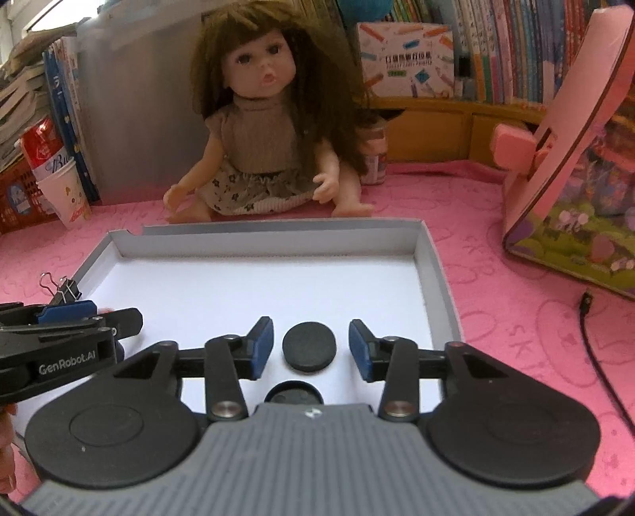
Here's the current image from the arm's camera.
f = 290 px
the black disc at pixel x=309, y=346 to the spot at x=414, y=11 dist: 0.407 m
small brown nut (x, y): not in the image
